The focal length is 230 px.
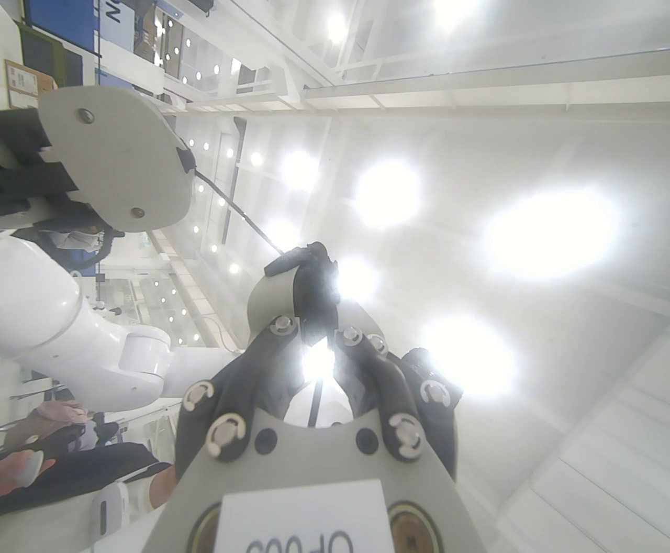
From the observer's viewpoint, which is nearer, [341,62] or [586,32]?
[586,32]

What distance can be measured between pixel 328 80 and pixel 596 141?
4.17 metres

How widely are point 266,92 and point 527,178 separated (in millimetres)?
4859

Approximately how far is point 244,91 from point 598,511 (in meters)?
9.45

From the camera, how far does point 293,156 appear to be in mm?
5040

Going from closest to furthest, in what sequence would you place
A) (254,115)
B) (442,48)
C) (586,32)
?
1. (586,32)
2. (442,48)
3. (254,115)

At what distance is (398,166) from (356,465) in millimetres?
4710

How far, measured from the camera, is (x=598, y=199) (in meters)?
3.11

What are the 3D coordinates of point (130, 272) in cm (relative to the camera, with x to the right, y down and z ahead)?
(-530.2, -7.8, 645.7)

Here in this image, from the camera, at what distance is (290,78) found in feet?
14.49

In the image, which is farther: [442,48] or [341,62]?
[341,62]

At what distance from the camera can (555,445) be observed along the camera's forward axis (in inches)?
146.10

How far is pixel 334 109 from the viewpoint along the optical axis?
455.2 centimetres

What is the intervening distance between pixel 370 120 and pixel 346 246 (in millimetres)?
2326

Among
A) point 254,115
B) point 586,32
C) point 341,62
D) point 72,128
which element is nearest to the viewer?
point 72,128

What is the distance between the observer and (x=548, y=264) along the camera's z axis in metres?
3.49

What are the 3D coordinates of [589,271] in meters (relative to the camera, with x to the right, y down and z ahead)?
(3.771, -0.054, 3.296)

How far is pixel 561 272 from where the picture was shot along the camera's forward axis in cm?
344.0

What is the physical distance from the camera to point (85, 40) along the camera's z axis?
143.56 inches

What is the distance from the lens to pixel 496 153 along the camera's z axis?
11.436 ft

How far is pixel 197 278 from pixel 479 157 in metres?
6.98

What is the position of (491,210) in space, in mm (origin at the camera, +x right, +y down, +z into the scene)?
(2630, -1004, 3632)

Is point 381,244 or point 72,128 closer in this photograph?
point 72,128
